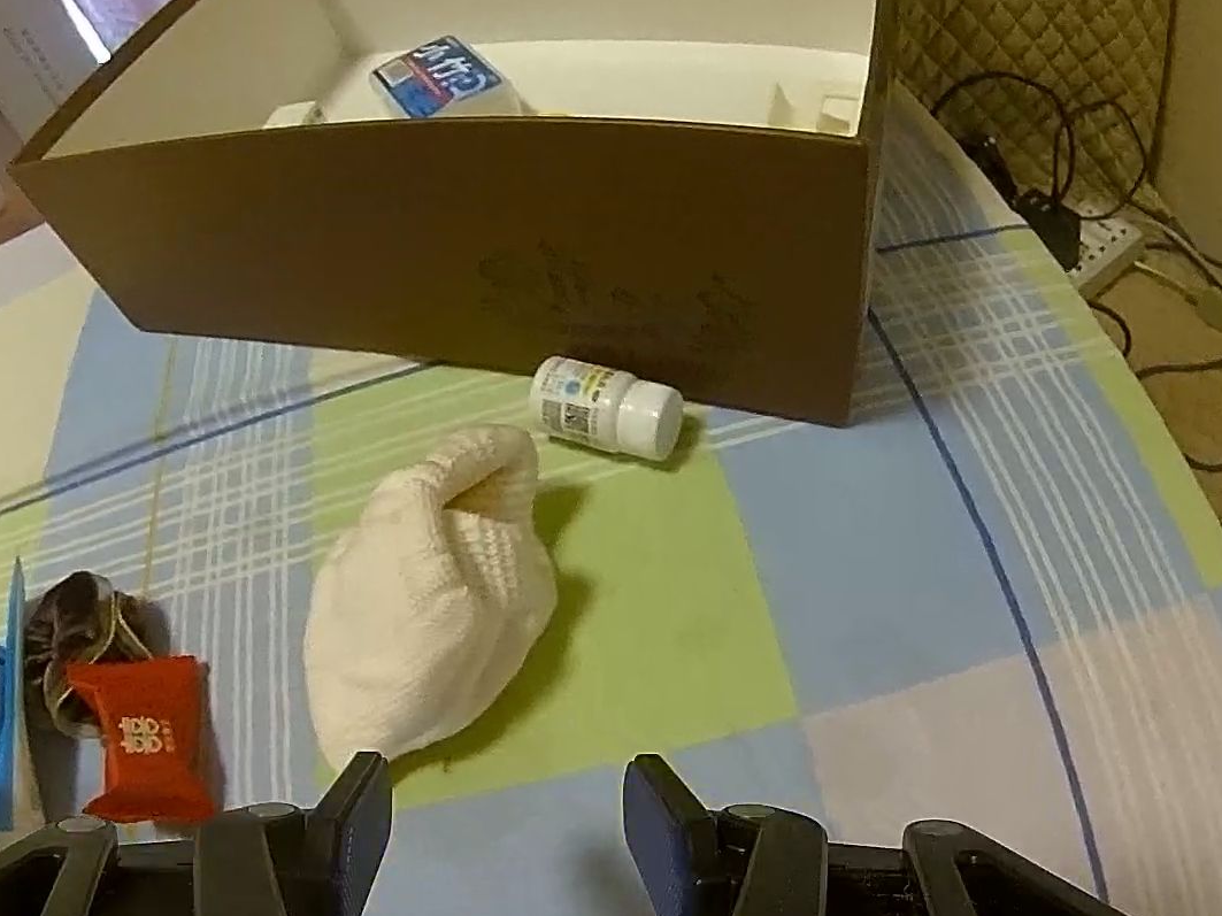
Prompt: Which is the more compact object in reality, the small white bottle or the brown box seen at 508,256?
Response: The small white bottle.

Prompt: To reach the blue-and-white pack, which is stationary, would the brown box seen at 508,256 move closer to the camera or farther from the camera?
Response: Farther.

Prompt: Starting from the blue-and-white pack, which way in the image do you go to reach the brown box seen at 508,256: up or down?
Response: Down.

